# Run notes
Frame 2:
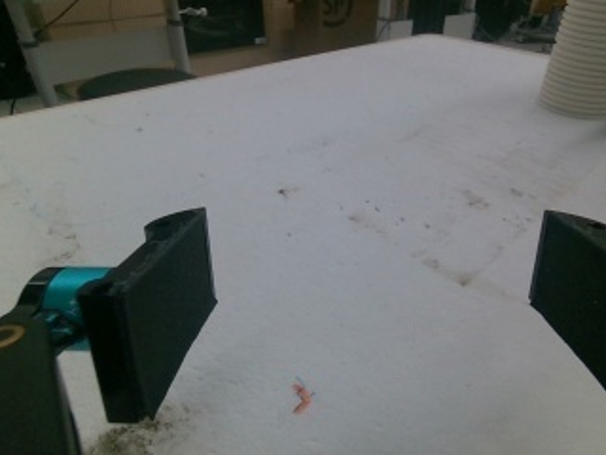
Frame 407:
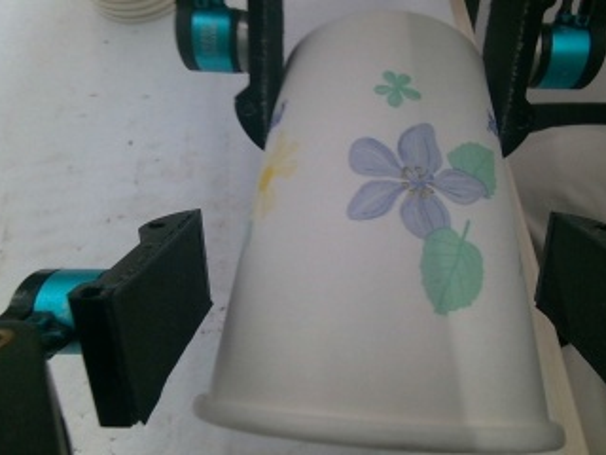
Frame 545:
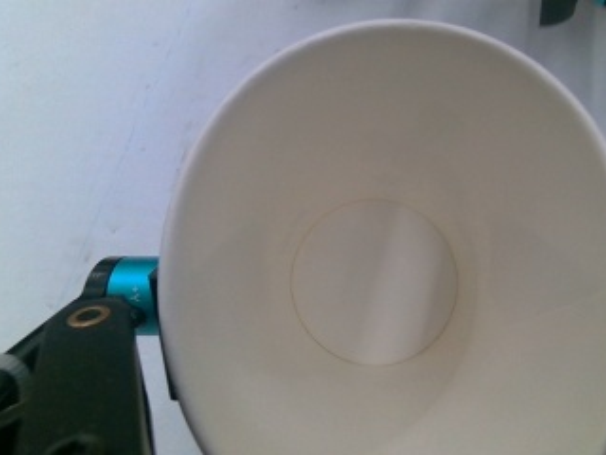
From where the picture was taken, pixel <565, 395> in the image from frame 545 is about 7.1cm away.
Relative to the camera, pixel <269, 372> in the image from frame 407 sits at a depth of 5.9cm.
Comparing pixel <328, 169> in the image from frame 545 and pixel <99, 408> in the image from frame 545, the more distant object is pixel <328, 169> in the image from frame 545.
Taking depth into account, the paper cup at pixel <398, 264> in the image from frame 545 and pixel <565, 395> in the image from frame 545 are 6.0cm apart.
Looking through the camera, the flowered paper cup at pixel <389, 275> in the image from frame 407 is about 6.0cm away.
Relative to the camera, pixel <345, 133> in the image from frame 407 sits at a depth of 7.3cm.
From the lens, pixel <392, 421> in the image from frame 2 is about 13.1cm away.
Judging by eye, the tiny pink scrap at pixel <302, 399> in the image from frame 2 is 13.9cm from the camera.
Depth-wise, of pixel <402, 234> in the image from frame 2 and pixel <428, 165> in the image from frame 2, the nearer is pixel <402, 234> in the image from frame 2.
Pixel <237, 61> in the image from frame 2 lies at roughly 182.9cm from the camera.
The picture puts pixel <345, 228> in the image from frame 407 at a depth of 6.5cm.
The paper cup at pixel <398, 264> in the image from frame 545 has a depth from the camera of 12.5cm.
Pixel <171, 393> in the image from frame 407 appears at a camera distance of 19.3cm.
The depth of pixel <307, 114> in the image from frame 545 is 9.2cm.
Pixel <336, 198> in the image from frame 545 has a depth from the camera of 12.6cm.
